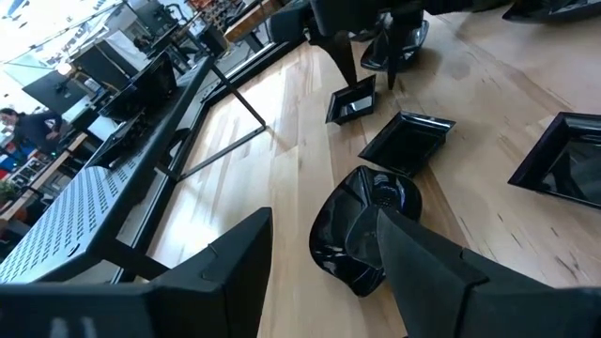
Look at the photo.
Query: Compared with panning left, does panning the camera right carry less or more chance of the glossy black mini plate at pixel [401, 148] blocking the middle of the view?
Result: More.
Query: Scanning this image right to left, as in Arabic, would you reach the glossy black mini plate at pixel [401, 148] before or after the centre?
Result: Before.
